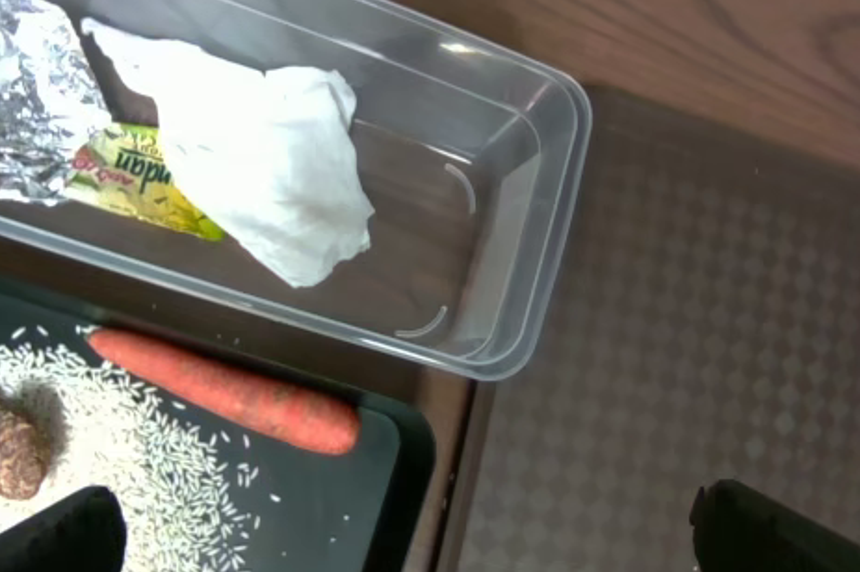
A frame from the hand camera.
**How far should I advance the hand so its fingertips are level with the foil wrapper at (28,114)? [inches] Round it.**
about 9 in

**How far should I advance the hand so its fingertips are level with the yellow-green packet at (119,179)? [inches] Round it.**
about 9 in

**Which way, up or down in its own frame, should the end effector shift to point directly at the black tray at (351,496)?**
down

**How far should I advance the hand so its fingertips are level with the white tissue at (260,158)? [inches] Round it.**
about 9 in

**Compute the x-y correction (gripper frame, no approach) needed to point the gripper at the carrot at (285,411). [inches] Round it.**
2 in to the left, 4 in down

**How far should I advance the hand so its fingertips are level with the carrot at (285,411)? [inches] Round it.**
about 6 in

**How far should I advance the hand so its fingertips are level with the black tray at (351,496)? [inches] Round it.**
about 6 in

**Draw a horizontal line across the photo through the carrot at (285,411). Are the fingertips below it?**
yes

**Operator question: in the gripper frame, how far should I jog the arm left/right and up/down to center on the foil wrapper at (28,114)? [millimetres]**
180 mm to the left, 28 mm up

